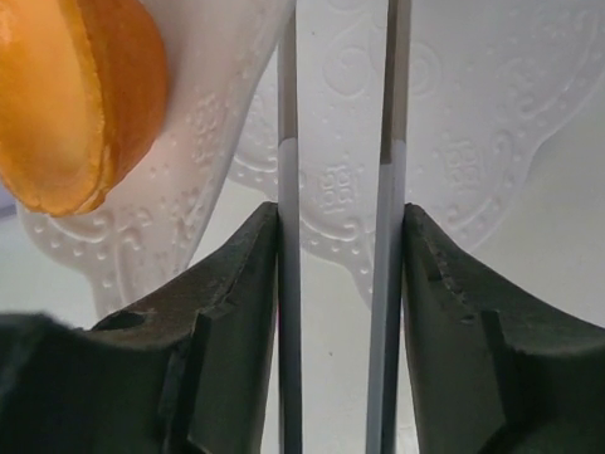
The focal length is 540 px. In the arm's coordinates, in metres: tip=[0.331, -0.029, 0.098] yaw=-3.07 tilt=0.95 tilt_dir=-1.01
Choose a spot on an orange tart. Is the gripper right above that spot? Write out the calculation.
Orange tart: pixel (63, 71)
Spot straight below the gripper: (461, 178)
Error right in the picture ≈ -0.029 m
Error up in the picture ≈ 0.037 m
Picture right, in the arm's axes = (cos(yaw), sin(yaw)) = (cos(-3.07), sin(-3.07)) = (-0.997, -0.072)
Picture up, in the arm's axes = (-sin(yaw), cos(yaw)) = (0.072, -0.997)
Move = error right × picture right + error up × picture up = -0.029 × (-0.997, -0.072) + 0.037 × (0.072, -0.997) = (0.032, -0.035) m
Goal = tip + move = (0.331, -0.029) + (0.032, -0.035) = (0.363, -0.064) m
Distance to move = √(0.032² + (-0.035)²) = 0.047 m
Lined up (within 0.02 m)? 0.047 ≥ 0.02, so no
